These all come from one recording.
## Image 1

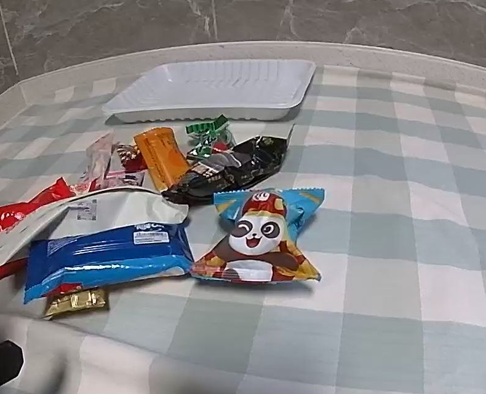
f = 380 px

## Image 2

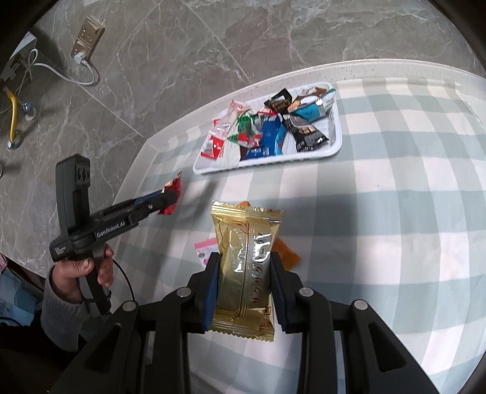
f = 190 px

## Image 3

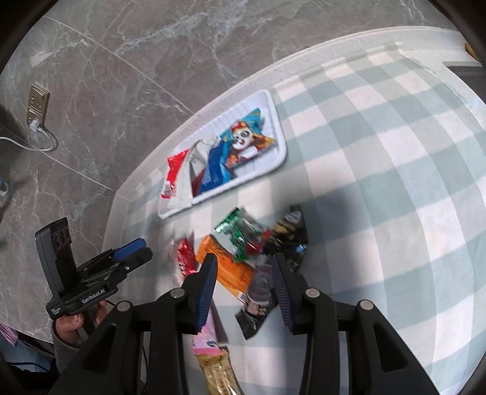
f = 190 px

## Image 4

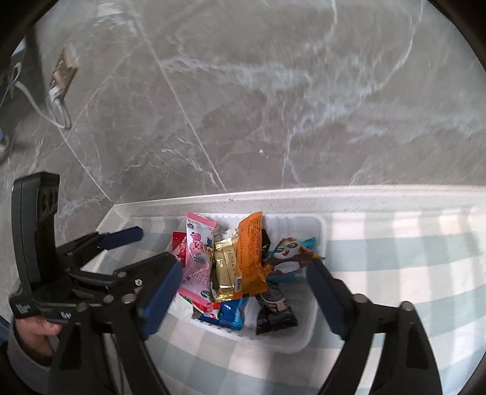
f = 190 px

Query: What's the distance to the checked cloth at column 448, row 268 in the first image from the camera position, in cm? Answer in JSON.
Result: {"answer_cm": 26.0}
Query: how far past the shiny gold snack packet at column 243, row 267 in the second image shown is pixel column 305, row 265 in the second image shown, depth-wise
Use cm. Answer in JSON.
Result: {"answer_cm": 8.6}
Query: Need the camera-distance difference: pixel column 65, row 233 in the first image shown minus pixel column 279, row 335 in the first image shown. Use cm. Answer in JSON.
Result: {"answer_cm": 3.7}
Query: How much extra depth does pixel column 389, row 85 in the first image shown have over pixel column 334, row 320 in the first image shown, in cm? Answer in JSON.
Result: {"answer_cm": 31.7}
